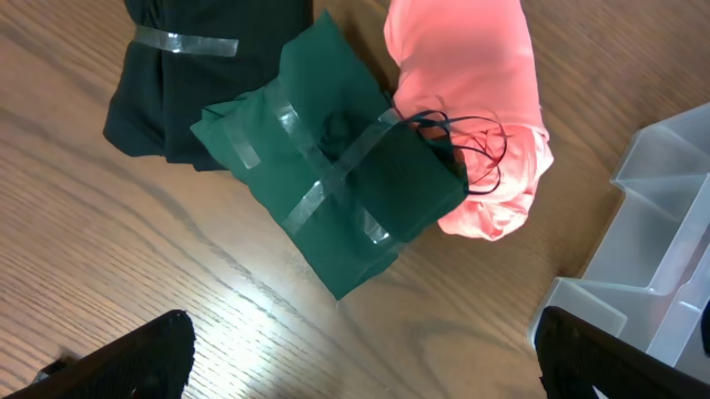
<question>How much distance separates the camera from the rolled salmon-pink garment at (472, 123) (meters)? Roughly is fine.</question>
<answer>0.27 meters</answer>
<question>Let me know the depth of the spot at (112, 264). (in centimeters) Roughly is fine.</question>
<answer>30 centimeters</answer>
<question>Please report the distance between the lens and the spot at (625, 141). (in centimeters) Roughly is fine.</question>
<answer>34 centimeters</answer>
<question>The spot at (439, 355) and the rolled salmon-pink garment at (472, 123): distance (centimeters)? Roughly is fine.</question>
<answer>20 centimeters</answer>
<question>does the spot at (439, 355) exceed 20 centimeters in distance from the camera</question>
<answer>yes</answer>
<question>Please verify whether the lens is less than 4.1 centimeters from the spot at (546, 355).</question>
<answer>no</answer>
